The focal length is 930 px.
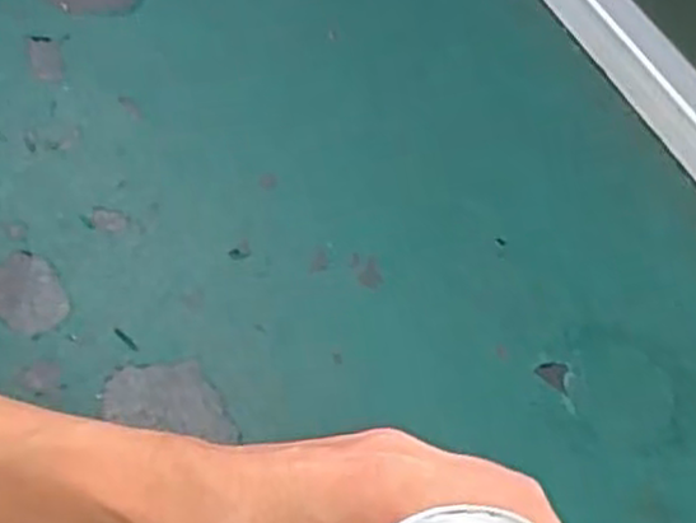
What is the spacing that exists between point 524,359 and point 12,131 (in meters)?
0.25

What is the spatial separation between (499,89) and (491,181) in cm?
5.6

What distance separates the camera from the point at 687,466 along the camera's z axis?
1.250ft

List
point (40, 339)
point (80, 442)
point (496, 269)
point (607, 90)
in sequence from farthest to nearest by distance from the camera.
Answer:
point (607, 90), point (496, 269), point (40, 339), point (80, 442)

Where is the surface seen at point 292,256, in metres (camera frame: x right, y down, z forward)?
(-0.025, -0.002, 0.403)

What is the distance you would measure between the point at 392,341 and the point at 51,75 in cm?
21.0

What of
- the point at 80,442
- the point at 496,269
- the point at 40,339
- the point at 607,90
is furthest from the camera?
the point at 607,90

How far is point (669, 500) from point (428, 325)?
0.11 metres

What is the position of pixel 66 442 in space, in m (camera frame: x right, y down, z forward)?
(-0.088, 0.057, 0.290)

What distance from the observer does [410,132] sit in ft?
1.46

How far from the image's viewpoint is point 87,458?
0.29 metres

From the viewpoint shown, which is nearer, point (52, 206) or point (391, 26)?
point (52, 206)

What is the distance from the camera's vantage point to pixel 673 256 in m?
0.43

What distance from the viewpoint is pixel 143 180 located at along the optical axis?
417 mm

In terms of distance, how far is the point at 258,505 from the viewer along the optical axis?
0.887 feet

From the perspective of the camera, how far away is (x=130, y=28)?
45.8 centimetres

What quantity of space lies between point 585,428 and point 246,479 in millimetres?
163

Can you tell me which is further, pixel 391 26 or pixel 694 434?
pixel 391 26

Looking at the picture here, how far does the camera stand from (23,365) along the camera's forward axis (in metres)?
0.37

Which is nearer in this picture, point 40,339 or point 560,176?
point 40,339

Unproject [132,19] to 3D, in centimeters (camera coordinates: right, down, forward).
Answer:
(-10.9, -12.3, 46.0)

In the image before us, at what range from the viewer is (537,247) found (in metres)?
0.42

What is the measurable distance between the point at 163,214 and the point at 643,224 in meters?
0.22
